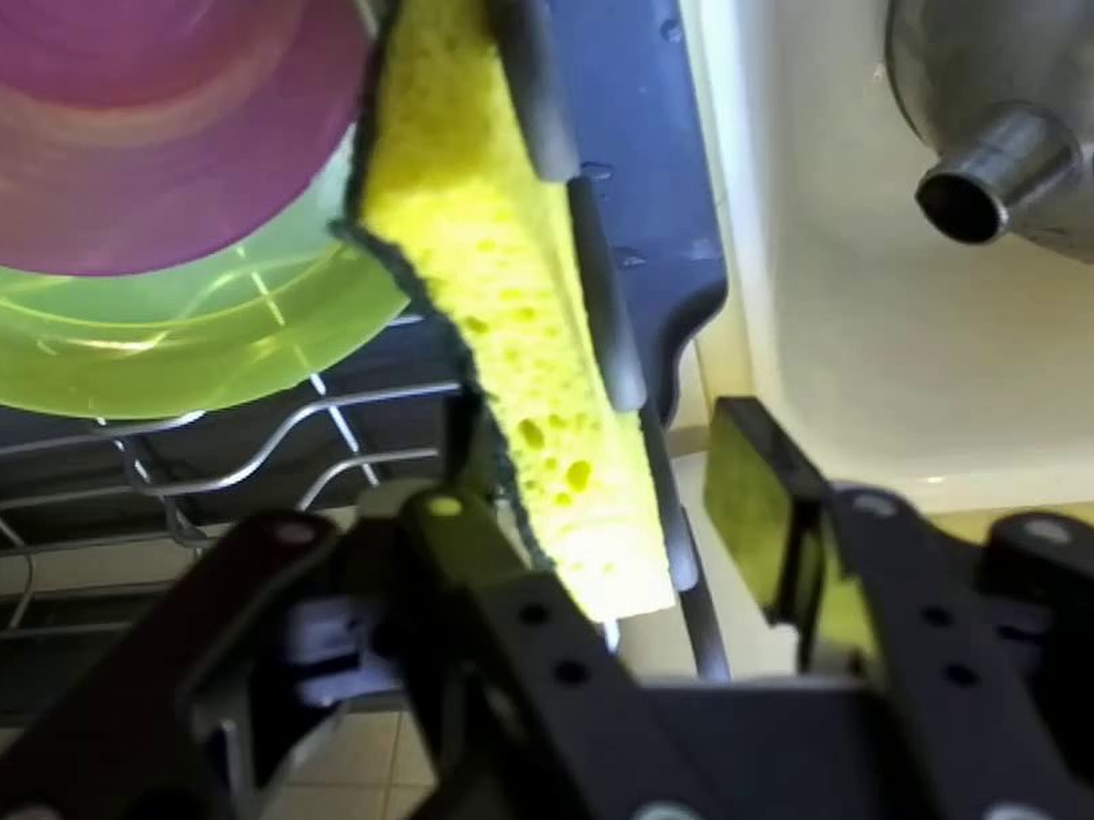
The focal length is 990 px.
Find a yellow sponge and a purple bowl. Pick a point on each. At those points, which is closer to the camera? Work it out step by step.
Yellow sponge: at (456, 205), depth ≈ 13.8 cm
Purple bowl: at (50, 50), depth ≈ 23.1 cm
Compare the depths: 13.8 < 23.1
Closer: yellow sponge
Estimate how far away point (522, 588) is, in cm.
10.1
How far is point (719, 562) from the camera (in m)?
0.36
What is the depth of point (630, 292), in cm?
32.6
